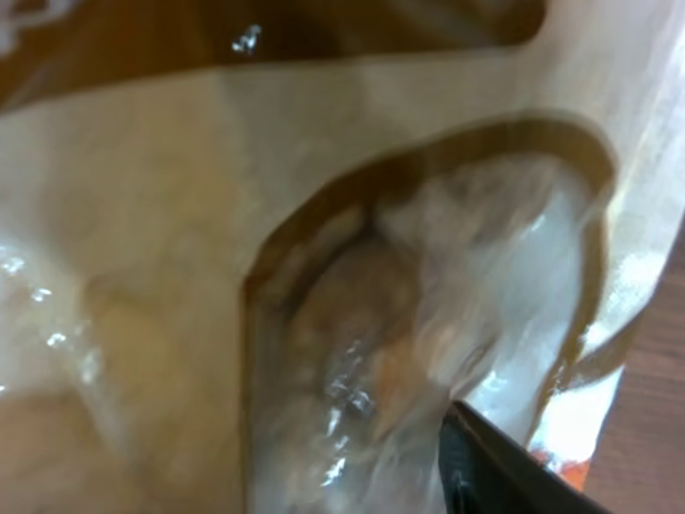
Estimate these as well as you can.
<question>Is it an upward or downward move in the gripper's image to point at the bag at 226,243?</question>
<answer>up</answer>
<question>Where does the bag at 226,243 sit laterally compared with the fingertips (centimeters)?</question>
<answer>2.0 left</answer>
<question>If I'm looking through this camera, how far away is the bag at 226,243 (centimeters)? Just the number.</question>
<answer>9.9</answer>
